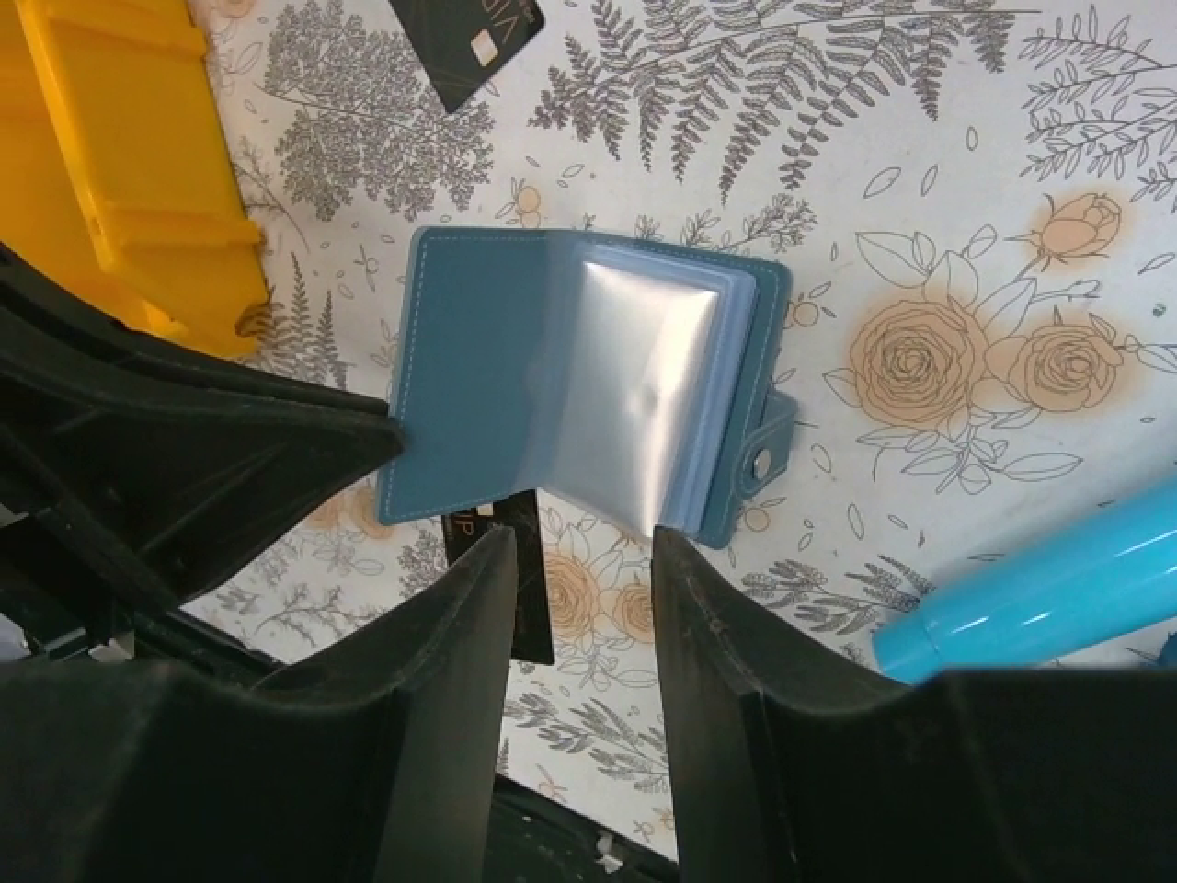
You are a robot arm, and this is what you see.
1. Looking at the card holder at [537, 381], how wide is it, in centimeters?
Just about 13.3 centimetres.
2. How far back from the lens is the card holder at [537, 381], in centimeters?
I'd say 26.4 centimetres.
3. Which is closer to where the photo was taken from, the blue tube at [1093, 584] or the yellow bin at [120, 206]?
The blue tube sits closer.
